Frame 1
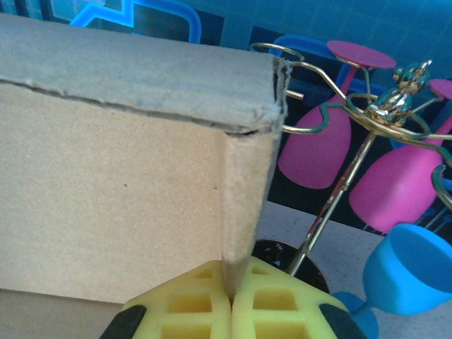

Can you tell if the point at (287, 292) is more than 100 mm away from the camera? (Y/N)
N.
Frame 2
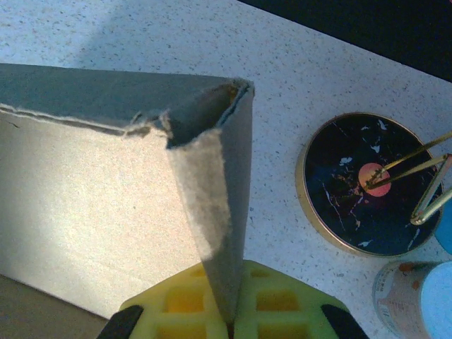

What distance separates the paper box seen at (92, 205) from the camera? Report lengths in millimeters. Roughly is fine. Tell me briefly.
145 mm or so.
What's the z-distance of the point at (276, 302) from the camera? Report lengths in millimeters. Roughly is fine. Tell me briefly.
72 mm from the camera.
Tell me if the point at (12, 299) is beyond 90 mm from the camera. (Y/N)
Y.
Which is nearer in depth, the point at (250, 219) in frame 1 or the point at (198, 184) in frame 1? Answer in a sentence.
Pretty sure it's the point at (250, 219) in frame 1.
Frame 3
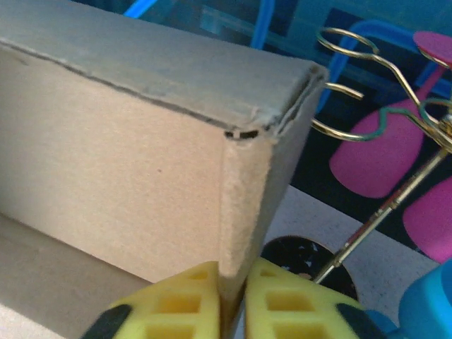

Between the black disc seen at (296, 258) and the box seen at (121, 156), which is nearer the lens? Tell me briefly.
Looks like the box.
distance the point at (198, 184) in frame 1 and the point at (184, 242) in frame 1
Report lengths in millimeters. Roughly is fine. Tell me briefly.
roughly 35 mm
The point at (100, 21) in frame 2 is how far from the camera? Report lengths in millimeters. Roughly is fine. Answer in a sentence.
It's roughly 328 mm from the lens.
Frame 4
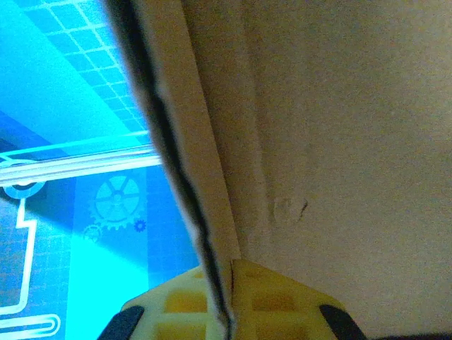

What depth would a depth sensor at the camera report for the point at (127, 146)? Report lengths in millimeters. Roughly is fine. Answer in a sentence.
It's about 690 mm away.
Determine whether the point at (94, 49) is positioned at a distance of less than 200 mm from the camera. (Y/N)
N.
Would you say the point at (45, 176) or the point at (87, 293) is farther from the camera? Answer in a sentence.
The point at (45, 176) lies farther out.
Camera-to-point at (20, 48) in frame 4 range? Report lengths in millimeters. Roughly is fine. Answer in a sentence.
That's 386 mm.
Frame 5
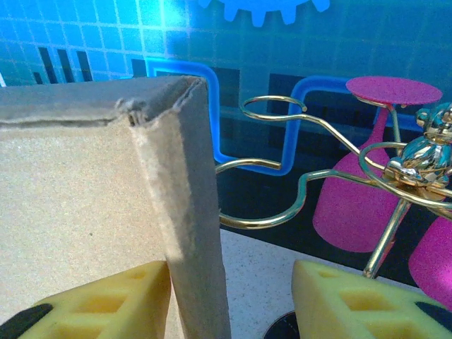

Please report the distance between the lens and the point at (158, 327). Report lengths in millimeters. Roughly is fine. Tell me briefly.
Roughly 81 mm from the viewpoint.
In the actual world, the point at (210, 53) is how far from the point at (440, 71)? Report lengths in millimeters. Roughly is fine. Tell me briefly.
Straight line: 258 mm.
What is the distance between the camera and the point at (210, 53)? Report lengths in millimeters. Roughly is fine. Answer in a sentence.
Its depth is about 361 mm.
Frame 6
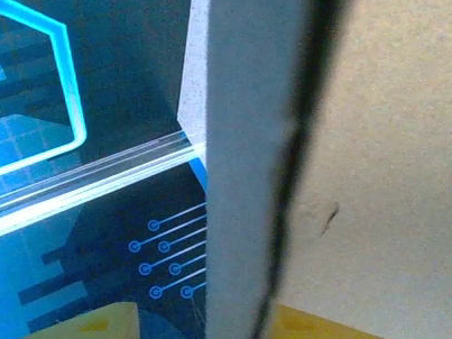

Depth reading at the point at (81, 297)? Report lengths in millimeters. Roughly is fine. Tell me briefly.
587 mm.
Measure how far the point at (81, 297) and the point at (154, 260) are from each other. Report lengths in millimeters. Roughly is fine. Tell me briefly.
About 112 mm, straight-line.
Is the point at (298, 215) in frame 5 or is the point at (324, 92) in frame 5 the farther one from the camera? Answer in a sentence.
That's the point at (298, 215) in frame 5.
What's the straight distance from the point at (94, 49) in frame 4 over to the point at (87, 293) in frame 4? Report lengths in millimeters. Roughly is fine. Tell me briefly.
About 520 mm apart.
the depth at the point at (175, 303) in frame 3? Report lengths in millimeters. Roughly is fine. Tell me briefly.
Roughly 72 mm from the viewpoint.
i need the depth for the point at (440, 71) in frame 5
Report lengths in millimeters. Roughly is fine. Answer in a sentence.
It's 277 mm away.
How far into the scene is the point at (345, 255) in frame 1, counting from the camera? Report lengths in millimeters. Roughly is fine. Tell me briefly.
Approximately 480 mm.
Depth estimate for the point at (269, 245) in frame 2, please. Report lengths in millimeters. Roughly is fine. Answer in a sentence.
It's roughly 273 mm from the lens.
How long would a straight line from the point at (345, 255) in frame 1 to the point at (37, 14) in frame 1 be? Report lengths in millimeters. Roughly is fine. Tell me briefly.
Looks like 634 mm.
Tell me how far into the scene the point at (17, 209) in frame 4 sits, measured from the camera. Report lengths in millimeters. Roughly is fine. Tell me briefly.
About 704 mm.
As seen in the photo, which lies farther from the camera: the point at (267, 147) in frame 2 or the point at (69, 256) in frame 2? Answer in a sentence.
That would be the point at (267, 147) in frame 2.
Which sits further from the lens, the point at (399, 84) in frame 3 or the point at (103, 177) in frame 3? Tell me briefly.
Farther: the point at (399, 84) in frame 3
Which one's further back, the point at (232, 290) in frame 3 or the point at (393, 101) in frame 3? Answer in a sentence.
The point at (393, 101) in frame 3 is the farther one.
